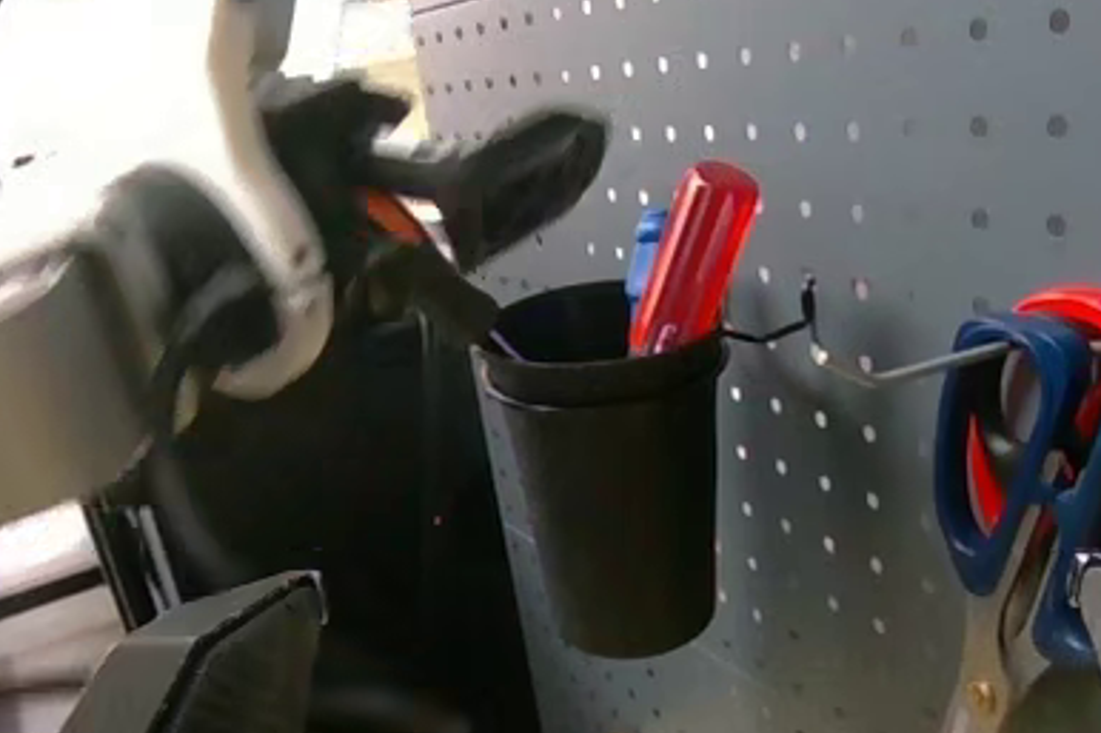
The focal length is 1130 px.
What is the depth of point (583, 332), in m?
0.395
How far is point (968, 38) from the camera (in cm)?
28.3
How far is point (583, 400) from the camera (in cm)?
34.6
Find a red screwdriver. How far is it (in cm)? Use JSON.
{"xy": [700, 249], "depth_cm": 32.5}
